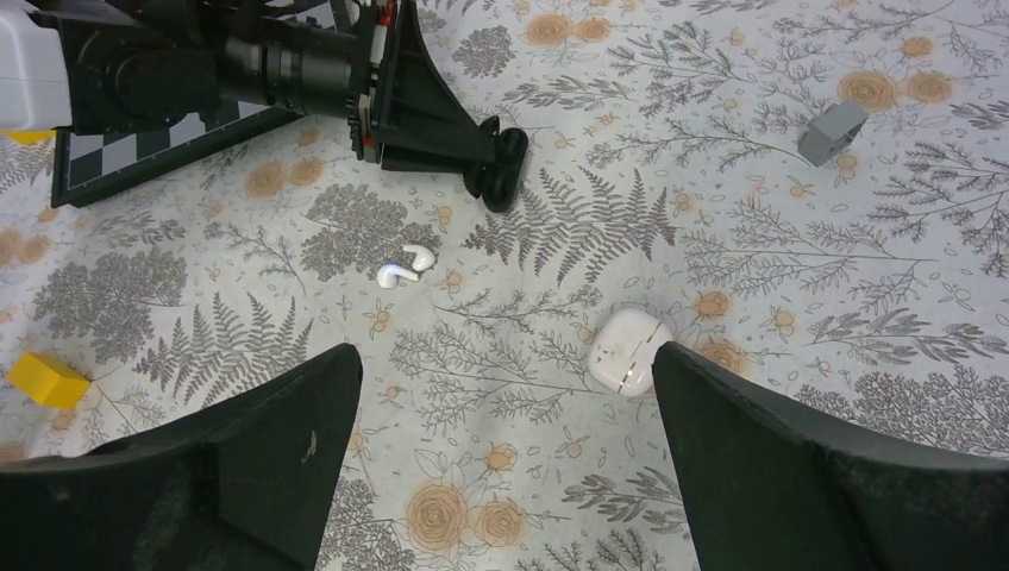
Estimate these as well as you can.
The estimate for the length of the yellow block at 39,375 is two inches.
Depth comparison of the little white earbud at 390,273 and the white charging case: the farther is the little white earbud.
Judging by eye, the yellow block at 39,375 is sixteen inches from the camera.
